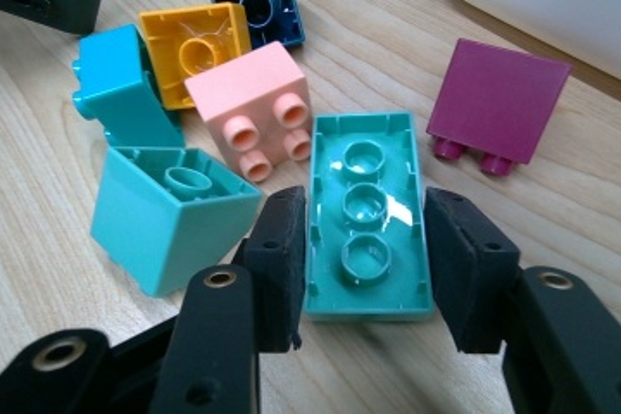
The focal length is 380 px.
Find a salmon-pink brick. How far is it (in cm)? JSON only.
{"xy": [249, 94], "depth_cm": 10.5}
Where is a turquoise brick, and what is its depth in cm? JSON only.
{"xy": [175, 204], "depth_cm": 8.9}
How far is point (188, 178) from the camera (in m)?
0.110
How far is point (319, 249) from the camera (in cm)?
9.3
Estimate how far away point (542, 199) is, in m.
0.116
